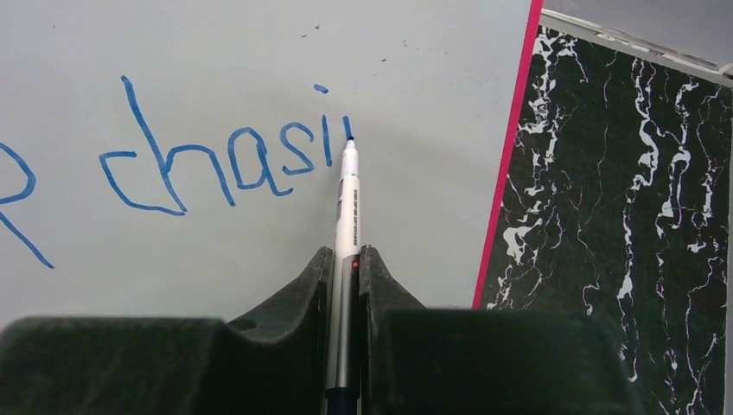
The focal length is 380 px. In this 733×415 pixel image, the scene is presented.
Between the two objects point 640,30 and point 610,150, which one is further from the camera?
point 640,30

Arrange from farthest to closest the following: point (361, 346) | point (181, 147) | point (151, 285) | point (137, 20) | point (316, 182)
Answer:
1. point (151, 285)
2. point (316, 182)
3. point (181, 147)
4. point (137, 20)
5. point (361, 346)

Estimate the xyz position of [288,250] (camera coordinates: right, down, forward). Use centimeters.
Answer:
(-4.9, 2.4, 23.4)

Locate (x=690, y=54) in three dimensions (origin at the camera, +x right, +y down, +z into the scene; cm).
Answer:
(41.2, -20.0, 47.3)

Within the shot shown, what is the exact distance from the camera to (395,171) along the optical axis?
0.699 feet

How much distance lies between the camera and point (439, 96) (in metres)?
0.19

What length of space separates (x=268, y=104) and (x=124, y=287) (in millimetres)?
148

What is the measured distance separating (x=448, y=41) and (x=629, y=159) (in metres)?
0.37

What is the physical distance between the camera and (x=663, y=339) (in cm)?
37.2

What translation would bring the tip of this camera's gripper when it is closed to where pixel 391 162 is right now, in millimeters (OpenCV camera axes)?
(21, -45, 60)

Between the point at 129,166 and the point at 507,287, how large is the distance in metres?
0.34

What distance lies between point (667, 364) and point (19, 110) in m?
0.53

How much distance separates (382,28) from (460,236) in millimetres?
147

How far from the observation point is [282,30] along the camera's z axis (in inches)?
6.18

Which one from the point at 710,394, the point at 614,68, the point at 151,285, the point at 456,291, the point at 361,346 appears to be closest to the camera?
the point at 361,346

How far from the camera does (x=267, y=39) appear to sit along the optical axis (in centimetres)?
15.8

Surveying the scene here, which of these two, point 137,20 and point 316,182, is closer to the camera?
point 137,20

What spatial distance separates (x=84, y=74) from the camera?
0.497 feet

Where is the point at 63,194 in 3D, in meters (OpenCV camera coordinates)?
(-0.148, -0.009, 0.181)

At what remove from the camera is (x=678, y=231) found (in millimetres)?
406

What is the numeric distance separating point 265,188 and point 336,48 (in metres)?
0.08

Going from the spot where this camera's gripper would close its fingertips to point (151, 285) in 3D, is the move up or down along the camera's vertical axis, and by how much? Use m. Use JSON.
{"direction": "down", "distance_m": 0.028}

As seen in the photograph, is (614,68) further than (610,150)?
Yes

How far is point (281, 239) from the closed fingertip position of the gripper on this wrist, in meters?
0.09

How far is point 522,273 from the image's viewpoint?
0.38 m

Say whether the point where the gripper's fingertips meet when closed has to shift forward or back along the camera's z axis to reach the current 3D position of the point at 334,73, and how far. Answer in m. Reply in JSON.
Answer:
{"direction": "forward", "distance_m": 0.023}

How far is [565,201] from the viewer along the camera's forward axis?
405 millimetres
